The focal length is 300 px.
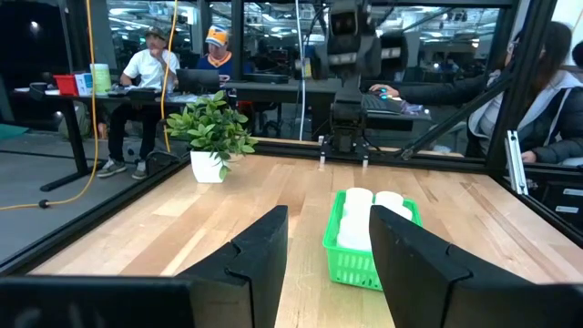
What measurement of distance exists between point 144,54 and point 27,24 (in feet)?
8.17

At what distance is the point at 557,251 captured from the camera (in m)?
0.42

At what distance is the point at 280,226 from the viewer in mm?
86

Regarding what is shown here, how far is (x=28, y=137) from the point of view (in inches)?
166.95

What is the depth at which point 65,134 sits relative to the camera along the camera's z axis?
4.34 metres

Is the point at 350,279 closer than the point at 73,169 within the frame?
Yes

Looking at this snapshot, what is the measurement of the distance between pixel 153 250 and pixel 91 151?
366.9cm

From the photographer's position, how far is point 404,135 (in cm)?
113.8

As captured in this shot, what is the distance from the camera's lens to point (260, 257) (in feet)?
0.22

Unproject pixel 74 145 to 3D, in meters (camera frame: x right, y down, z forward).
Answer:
(-2.187, -0.214, 2.901)

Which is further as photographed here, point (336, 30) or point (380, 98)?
point (380, 98)

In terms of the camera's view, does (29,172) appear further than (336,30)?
Yes

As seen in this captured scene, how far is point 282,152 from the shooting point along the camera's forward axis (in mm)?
799

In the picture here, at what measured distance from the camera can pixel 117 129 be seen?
301.4cm

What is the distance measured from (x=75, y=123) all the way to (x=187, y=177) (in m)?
2.97

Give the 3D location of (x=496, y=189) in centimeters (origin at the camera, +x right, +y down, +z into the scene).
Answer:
(44.3, 4.8, 63.6)

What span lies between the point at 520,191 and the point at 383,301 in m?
0.48

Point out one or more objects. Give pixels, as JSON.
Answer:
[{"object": "table", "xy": [273, 206]}, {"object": "basket", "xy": [370, 245]}]
